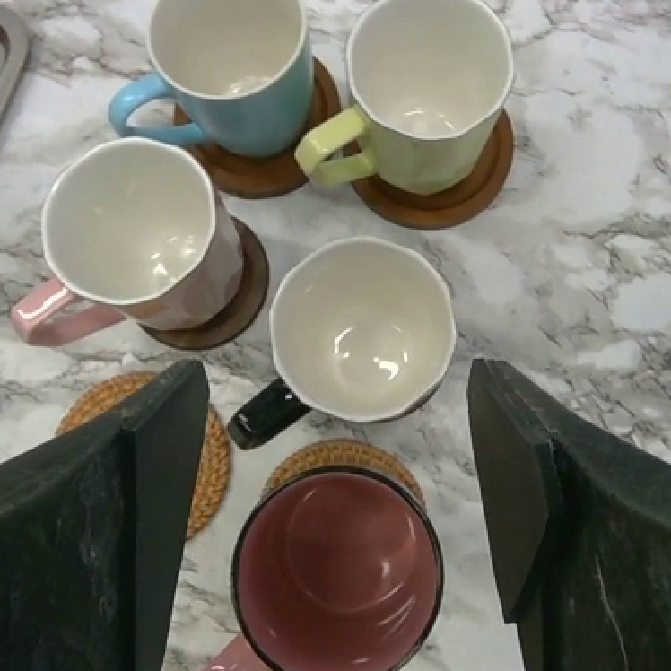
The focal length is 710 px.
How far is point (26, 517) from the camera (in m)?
0.071
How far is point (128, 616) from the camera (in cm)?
9.8
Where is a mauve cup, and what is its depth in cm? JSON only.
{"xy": [336, 567], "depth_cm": 38.9}
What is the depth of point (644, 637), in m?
0.063
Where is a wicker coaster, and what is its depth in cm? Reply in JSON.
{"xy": [212, 479], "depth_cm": 41.0}
